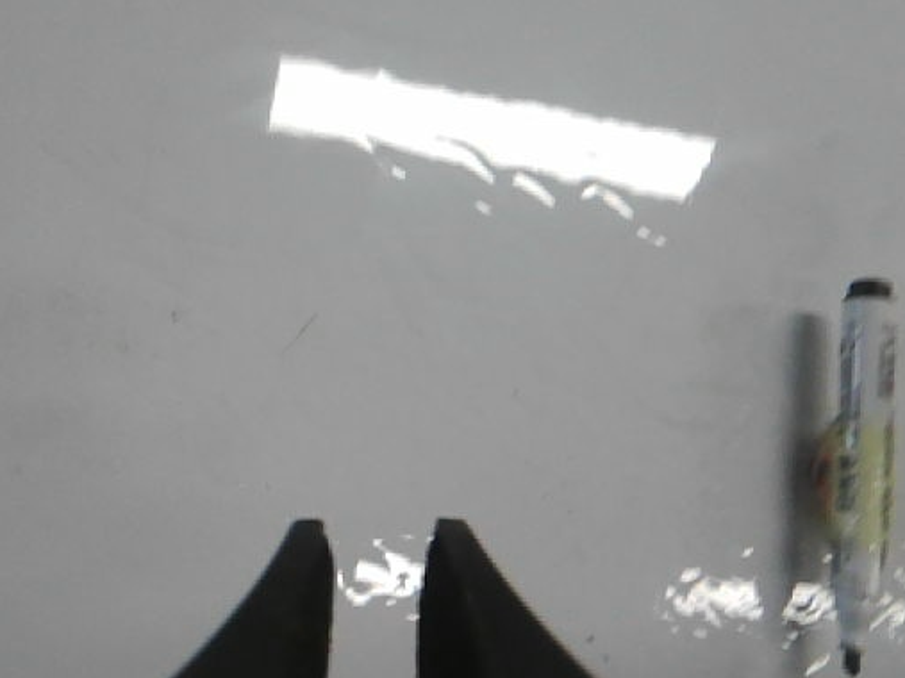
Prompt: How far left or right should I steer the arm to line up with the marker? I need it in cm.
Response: In the left-right direction, the marker is displaced from the claw by 15.4 centimetres right.

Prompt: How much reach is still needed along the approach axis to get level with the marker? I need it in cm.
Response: The approach depth from the fingertips to the marker is about 14.7 centimetres.

